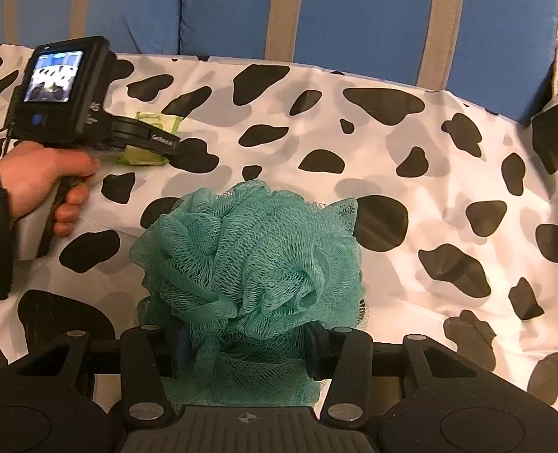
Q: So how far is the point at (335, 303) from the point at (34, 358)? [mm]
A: I get 96 mm.
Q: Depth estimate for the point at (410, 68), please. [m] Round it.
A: 0.41 m.
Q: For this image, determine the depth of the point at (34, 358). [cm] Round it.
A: I'd estimate 6 cm.
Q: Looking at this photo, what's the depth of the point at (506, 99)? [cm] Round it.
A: 38 cm.
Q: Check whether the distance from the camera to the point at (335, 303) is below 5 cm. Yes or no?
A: No
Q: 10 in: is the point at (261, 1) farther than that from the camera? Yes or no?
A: Yes
